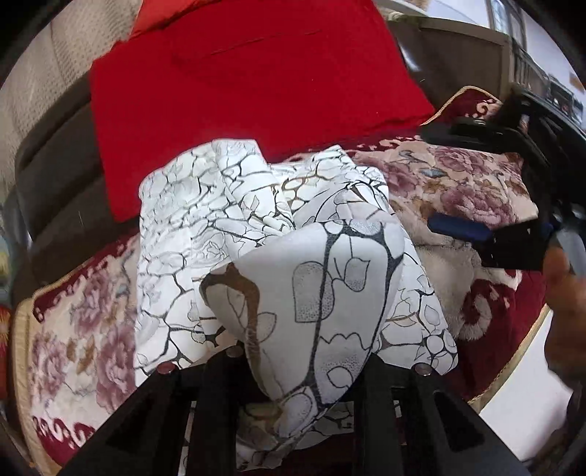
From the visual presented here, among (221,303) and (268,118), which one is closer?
(221,303)

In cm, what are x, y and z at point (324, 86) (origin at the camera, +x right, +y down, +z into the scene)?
(7.7, -39.7, 42.7)

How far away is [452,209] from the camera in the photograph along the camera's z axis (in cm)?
24.7

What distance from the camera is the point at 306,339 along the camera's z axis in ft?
0.223

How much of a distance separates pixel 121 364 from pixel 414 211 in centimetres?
41.0

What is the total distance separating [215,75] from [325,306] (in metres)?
0.556

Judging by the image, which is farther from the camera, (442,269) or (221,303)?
(442,269)

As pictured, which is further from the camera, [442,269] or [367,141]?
[367,141]

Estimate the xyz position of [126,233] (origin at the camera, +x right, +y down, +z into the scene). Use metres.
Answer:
(-0.359, -0.042, 0.390)

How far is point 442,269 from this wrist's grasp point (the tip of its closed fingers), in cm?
17.1

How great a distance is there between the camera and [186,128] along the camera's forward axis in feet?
1.283

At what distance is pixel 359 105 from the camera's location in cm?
45.2

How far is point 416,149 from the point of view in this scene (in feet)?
1.199

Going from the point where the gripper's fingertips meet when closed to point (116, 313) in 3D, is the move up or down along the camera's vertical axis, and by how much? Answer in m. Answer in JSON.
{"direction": "down", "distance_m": 0.056}

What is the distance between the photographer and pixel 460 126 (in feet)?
0.358

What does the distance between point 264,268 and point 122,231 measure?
0.501m

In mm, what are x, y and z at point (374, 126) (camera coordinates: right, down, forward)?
(203, -310, 468)

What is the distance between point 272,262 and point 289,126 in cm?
46.2

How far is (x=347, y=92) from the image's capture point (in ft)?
1.443

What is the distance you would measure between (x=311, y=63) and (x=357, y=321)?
589 millimetres

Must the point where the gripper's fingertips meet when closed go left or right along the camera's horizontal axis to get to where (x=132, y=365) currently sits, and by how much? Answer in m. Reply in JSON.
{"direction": "left", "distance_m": 0.191}

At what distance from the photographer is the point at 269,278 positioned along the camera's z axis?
7.2 centimetres

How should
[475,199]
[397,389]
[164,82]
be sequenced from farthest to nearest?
[164,82] → [475,199] → [397,389]

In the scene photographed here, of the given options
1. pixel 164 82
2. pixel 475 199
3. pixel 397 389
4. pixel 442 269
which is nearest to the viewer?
pixel 397 389

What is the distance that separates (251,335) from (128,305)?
0.288 m

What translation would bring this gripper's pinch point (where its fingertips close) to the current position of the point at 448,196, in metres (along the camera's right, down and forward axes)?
(0.230, -0.118, 0.136)

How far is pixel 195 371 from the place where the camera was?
0.071 m
